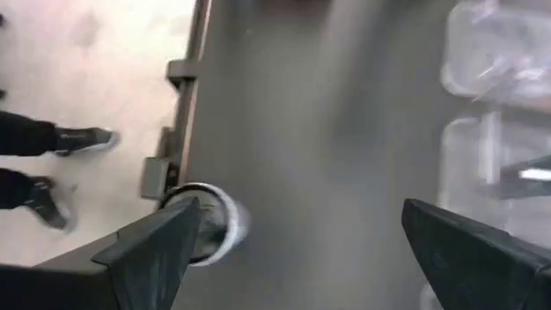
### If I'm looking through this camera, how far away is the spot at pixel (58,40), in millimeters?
Around 1241 millimeters.

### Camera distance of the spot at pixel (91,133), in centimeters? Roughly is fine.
Maybe 108 centimeters.

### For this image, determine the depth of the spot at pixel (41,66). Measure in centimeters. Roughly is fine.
Looks like 121 centimeters.

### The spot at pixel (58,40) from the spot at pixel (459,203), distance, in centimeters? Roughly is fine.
Best guess: 158 centimeters.

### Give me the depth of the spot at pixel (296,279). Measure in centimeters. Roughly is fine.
I'd say 32 centimeters.

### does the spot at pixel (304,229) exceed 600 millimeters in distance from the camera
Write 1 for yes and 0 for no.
0

